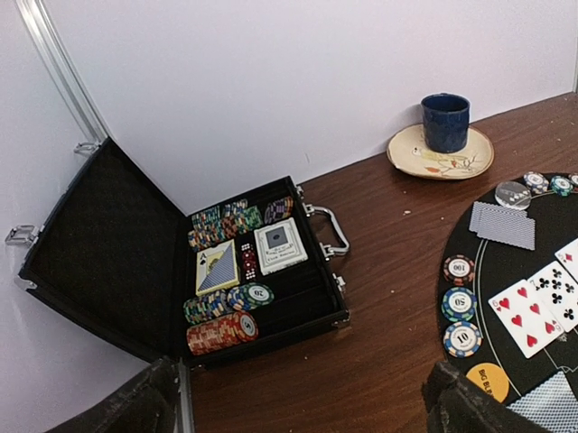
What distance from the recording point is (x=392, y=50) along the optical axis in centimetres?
45.2

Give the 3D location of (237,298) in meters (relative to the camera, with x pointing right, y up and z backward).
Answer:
(-0.074, -0.090, -0.366)

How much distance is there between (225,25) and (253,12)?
0.05 metres

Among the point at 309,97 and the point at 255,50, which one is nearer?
the point at 255,50

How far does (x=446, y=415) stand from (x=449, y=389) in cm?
1.2

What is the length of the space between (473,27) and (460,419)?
2.158 feet

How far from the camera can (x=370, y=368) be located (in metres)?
0.29

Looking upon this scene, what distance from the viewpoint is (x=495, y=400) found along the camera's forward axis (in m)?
0.06

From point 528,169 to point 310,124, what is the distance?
405 millimetres

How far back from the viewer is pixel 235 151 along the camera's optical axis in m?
0.51

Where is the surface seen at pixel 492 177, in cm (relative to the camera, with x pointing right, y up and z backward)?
(33.2, 8.2, -43.9)

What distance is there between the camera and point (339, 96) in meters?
0.49

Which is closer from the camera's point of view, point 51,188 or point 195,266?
point 51,188

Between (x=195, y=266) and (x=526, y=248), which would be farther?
(x=195, y=266)

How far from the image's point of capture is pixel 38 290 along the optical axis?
199 millimetres

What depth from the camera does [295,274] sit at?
0.39 meters

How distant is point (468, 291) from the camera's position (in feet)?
1.00

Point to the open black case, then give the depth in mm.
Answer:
[100, 244], 302 mm
